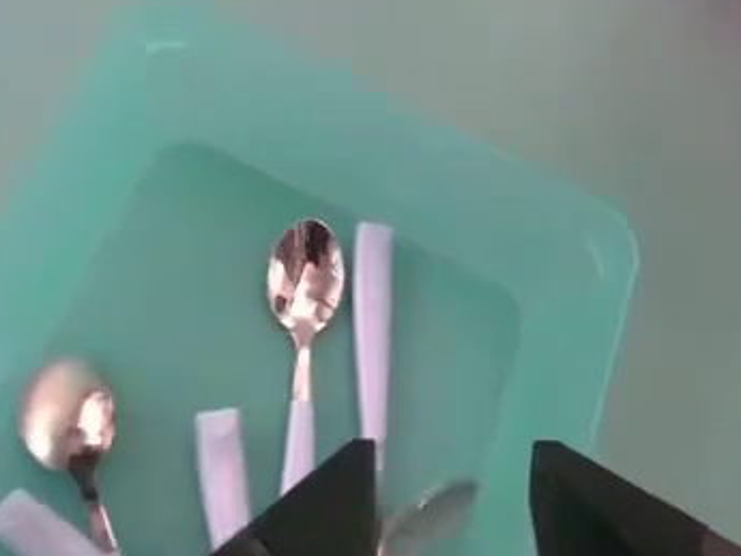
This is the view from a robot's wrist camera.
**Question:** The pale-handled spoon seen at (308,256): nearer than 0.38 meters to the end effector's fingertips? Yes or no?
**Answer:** Yes.

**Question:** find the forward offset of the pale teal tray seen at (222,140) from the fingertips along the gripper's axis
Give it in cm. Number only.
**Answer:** 19.3

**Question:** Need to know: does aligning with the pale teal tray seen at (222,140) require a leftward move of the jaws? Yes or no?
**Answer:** Yes.

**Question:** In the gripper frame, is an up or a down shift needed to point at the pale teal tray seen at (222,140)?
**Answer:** up

